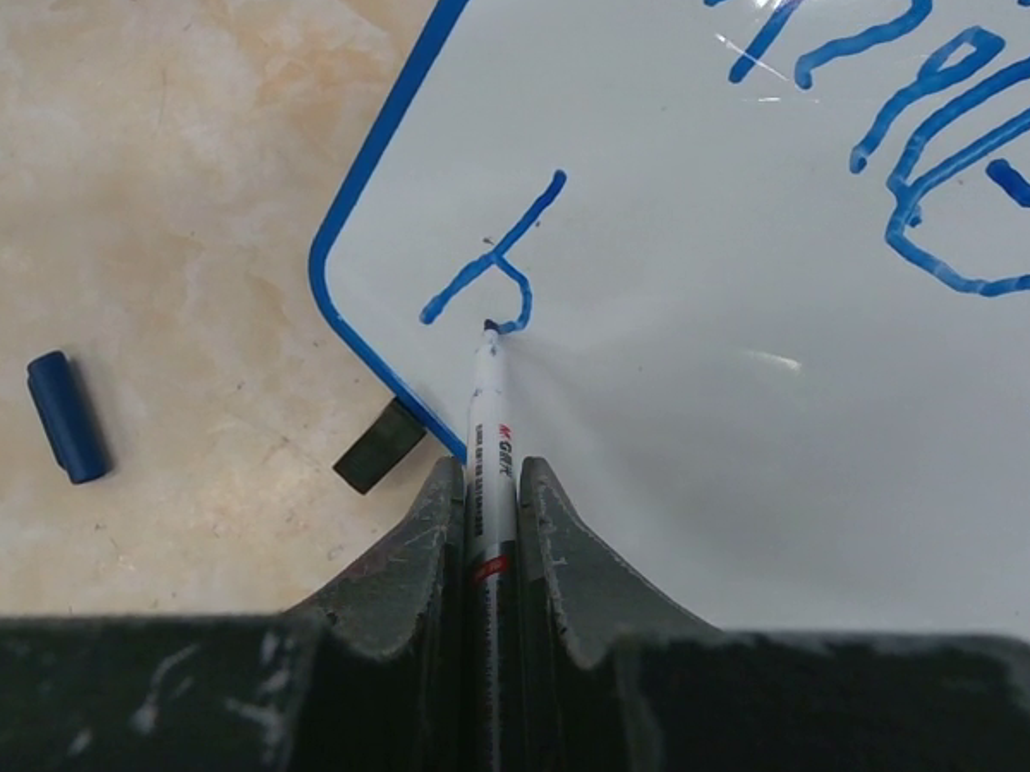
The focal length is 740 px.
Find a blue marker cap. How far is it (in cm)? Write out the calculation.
Position in the image: (67, 421)
Opposite edges: (42, 357), (90, 478)
Size in the image = √((90 - 42)² + (478 - 357)²) = 130 px
Actual size ≈ 4.1 cm
Depth = focal length × actual size / size in the image = 740 × 4.1 / 130 = 23.3 cm
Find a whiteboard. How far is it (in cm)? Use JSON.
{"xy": [831, 196], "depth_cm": 14.3}
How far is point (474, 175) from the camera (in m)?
0.18
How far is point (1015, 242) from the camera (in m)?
0.13
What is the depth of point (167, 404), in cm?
24.3
